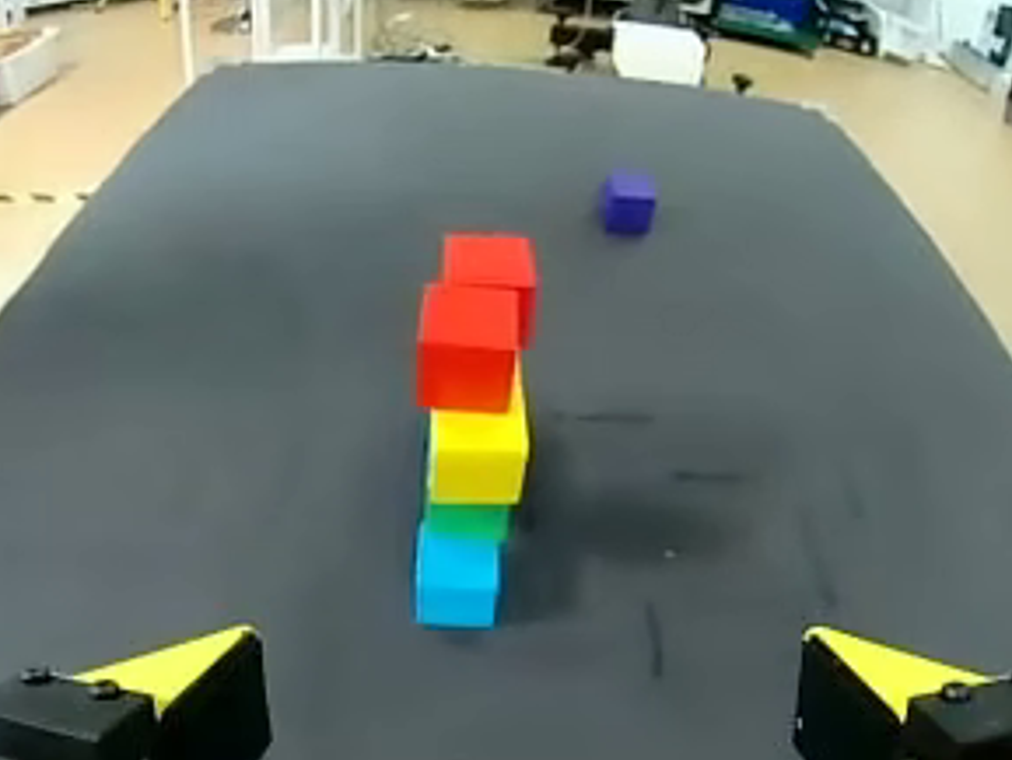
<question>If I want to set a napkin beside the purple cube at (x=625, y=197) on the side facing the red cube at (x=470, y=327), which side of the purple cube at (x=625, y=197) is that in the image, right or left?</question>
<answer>left</answer>
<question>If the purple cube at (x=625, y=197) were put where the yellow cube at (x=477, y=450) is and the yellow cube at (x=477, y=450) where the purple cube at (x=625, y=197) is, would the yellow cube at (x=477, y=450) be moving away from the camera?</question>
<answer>yes</answer>
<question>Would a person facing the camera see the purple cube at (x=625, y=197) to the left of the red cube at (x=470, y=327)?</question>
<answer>yes</answer>
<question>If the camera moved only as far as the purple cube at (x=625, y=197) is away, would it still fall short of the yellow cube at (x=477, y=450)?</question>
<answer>no</answer>
